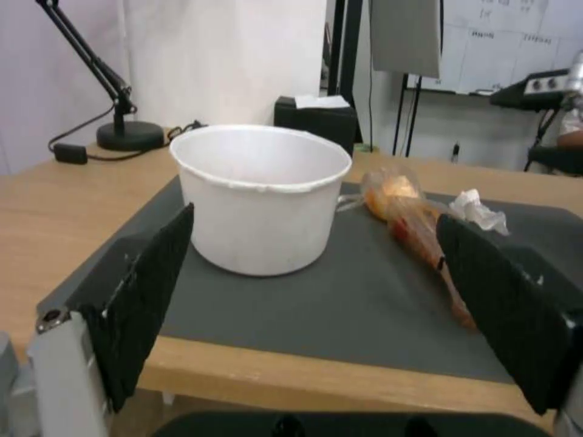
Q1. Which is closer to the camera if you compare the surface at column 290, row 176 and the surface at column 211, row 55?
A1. The closer one is the surface at column 290, row 176.

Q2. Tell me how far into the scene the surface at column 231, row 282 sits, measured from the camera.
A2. Maybe 32 cm.

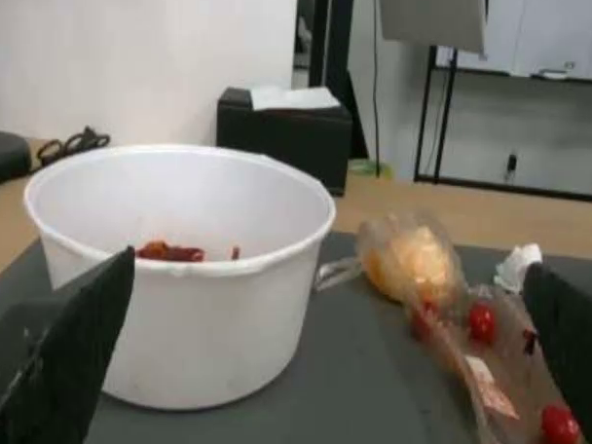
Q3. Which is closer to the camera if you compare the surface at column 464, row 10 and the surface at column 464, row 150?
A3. The closer one is the surface at column 464, row 10.

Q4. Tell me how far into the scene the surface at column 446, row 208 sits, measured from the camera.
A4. Maybe 74 cm.

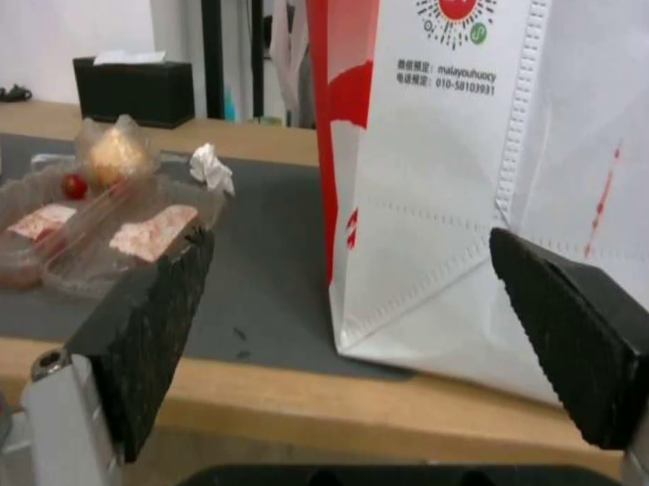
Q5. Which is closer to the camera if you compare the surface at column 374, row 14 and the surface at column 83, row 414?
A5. The closer one is the surface at column 83, row 414.

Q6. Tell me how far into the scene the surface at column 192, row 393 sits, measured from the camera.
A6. Maybe 24 cm.

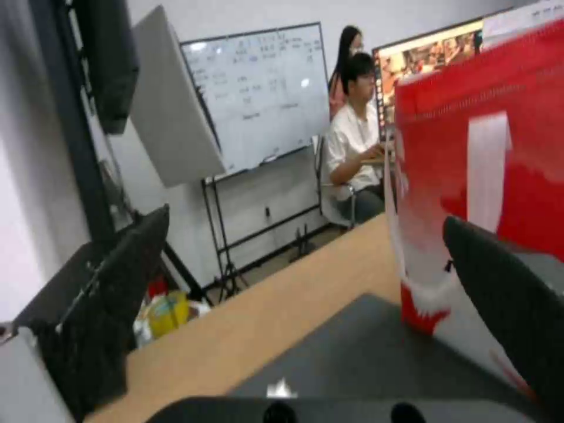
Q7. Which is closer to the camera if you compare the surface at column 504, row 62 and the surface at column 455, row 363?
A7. The closer one is the surface at column 504, row 62.

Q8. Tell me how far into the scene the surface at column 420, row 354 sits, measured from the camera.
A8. Maybe 39 cm.

